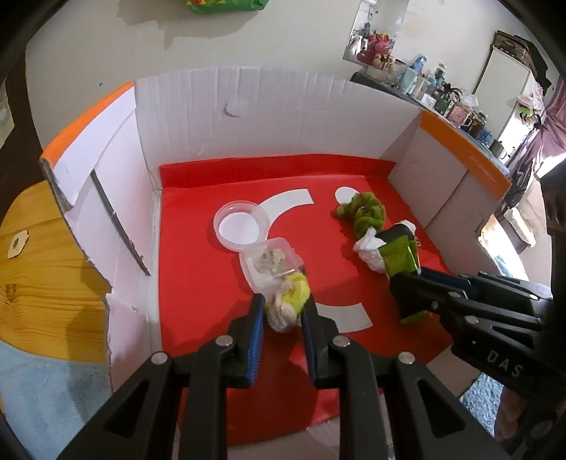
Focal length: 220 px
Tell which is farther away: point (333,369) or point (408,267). Point (408,267).
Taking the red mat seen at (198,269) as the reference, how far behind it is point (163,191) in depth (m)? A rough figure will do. About 0.03 m.
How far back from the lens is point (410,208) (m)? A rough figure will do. About 0.22 m.
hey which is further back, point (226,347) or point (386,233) Point (386,233).
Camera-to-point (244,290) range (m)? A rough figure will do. About 0.14 m.
